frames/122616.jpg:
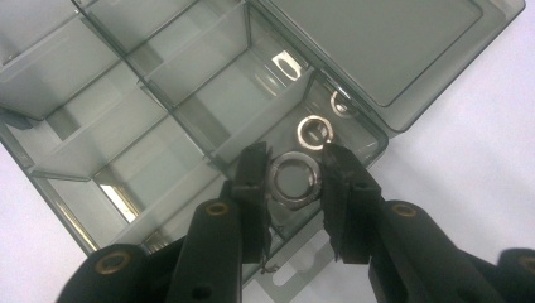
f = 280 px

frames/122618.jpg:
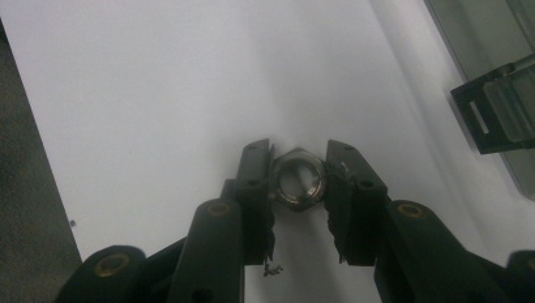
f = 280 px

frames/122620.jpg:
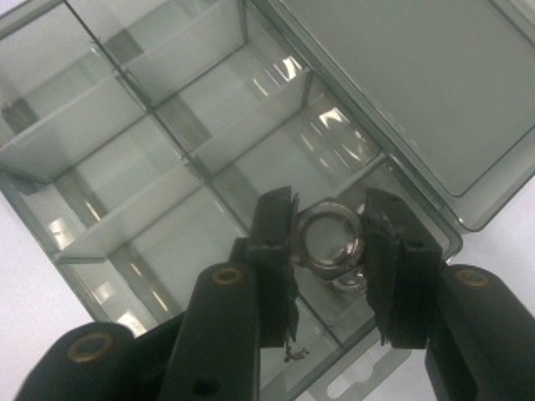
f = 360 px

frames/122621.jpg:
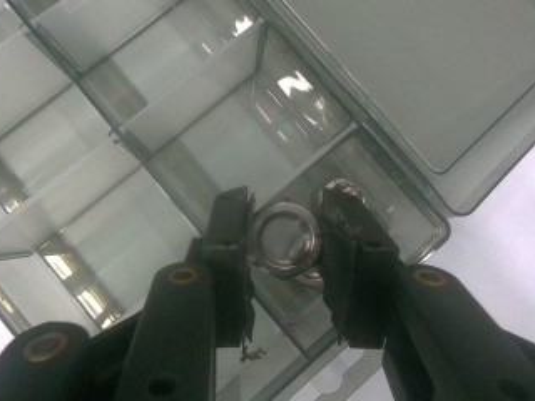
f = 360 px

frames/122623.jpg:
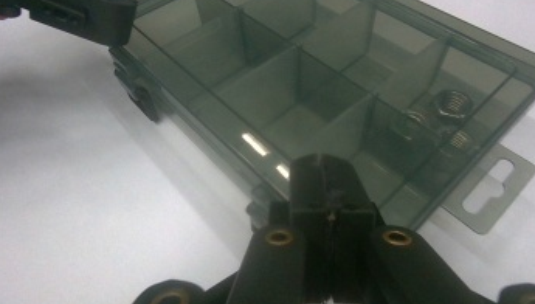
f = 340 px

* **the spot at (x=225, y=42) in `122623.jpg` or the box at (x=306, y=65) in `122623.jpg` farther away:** spot at (x=225, y=42) in `122623.jpg`
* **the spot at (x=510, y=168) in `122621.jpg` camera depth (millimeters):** 171
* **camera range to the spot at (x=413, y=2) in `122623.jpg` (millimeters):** 185
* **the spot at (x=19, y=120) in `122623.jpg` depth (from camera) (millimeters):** 219
